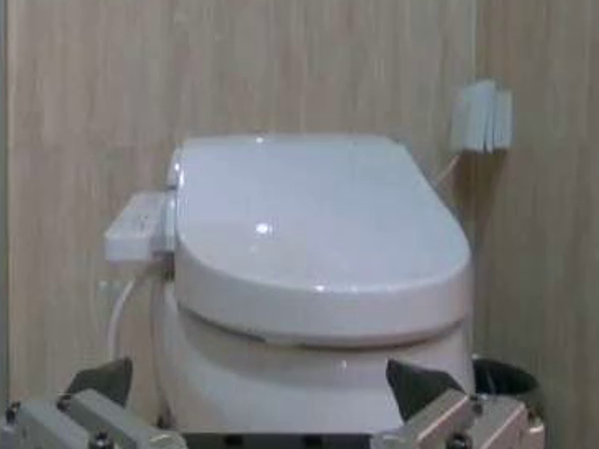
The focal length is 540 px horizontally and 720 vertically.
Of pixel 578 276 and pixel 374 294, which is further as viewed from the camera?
pixel 578 276

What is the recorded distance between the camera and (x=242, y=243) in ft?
1.877

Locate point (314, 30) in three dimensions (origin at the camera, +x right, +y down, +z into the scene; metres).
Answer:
(0.031, -0.322, 1.167)

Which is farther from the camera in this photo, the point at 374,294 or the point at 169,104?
the point at 169,104

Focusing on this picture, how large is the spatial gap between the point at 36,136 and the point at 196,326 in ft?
2.273

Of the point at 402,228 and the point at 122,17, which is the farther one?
the point at 122,17

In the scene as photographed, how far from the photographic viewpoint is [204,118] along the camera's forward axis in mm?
1126

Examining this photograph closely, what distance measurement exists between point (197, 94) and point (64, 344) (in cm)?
48.9

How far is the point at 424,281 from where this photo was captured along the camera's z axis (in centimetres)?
50.4

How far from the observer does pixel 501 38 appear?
1132mm

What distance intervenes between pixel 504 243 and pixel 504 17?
1.125 ft

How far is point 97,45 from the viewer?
1.080 meters

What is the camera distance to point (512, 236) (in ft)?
3.564

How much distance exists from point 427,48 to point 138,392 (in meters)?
0.839

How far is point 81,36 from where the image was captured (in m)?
1.073

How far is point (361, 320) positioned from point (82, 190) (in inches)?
31.35

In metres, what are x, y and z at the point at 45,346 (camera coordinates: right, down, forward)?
(-0.533, 0.193, 1.069)

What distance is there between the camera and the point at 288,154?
82.9 cm

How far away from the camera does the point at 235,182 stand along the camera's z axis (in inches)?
28.74

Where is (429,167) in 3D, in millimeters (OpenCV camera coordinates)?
(283, -97, 1216)

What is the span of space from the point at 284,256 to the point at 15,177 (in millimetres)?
783
